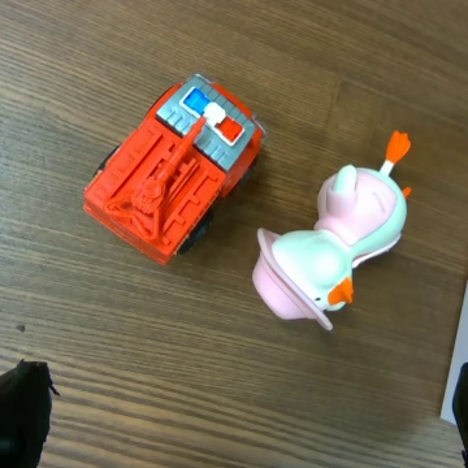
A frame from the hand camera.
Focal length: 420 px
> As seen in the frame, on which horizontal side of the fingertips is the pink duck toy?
right
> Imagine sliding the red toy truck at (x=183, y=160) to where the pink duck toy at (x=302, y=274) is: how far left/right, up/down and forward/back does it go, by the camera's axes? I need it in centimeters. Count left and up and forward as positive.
[-5.5, -5.3, +3.4]
